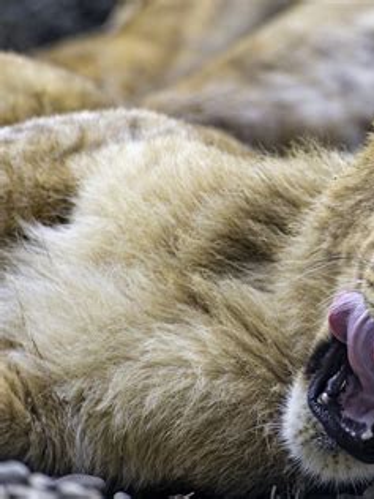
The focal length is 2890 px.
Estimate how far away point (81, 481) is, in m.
6.29
